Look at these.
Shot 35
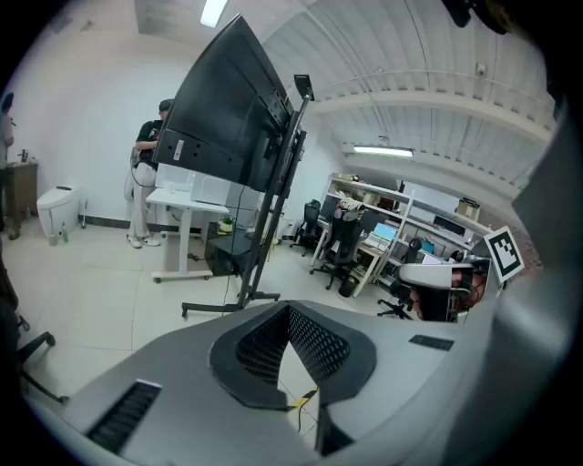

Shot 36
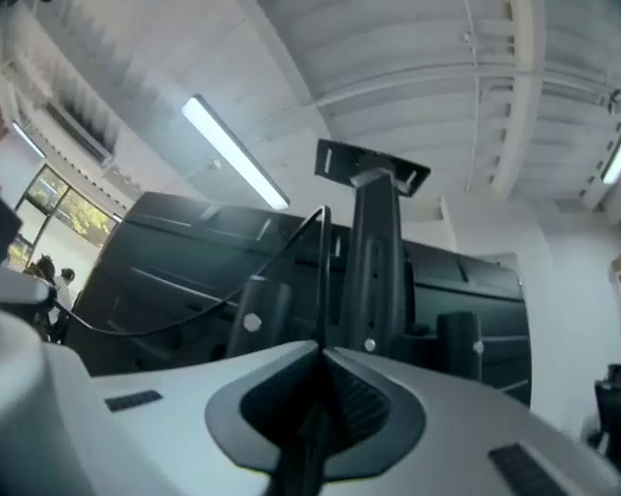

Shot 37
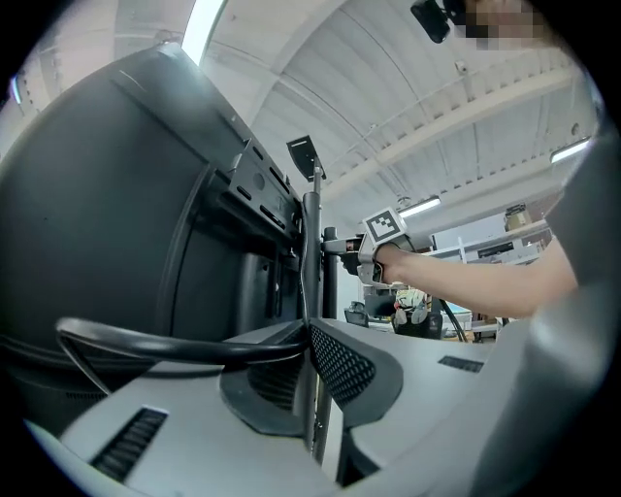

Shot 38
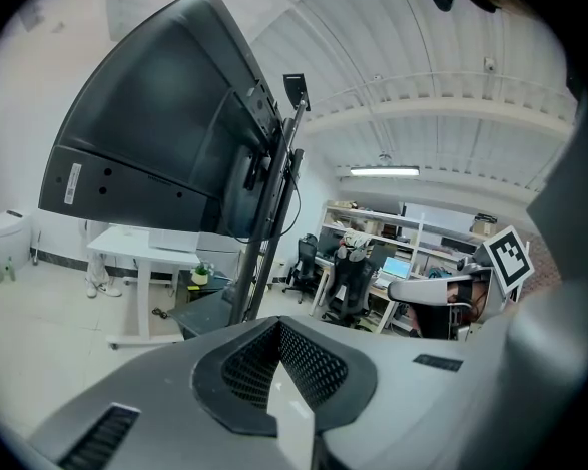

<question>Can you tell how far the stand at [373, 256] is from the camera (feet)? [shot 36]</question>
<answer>0.7</answer>
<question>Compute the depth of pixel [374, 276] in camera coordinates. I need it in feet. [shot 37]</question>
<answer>0.9</answer>
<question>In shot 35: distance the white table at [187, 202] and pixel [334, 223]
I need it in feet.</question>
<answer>5.8</answer>
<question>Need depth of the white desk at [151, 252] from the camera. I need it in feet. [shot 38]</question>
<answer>2.0</answer>
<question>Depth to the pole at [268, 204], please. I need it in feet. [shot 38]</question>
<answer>1.7</answer>
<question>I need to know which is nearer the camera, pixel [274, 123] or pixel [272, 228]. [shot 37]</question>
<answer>pixel [272, 228]</answer>
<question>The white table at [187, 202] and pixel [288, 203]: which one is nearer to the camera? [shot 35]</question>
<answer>white table at [187, 202]</answer>
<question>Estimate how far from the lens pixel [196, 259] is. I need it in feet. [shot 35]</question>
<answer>4.8</answer>
